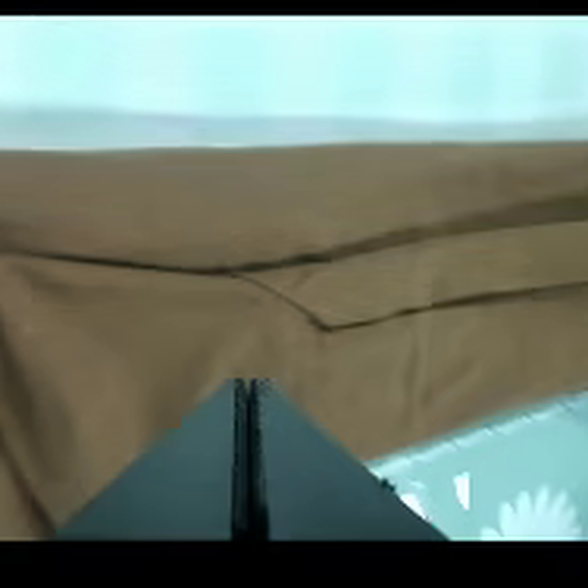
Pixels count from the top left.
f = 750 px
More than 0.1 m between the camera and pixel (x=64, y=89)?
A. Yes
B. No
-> A. Yes
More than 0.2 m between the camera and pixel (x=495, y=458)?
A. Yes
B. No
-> A. Yes
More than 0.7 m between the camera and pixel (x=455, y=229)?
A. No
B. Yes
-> A. No
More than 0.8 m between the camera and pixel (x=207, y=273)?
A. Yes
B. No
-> B. No
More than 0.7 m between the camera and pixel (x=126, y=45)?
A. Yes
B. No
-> B. No
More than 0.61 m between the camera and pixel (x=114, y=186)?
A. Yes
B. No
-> B. No
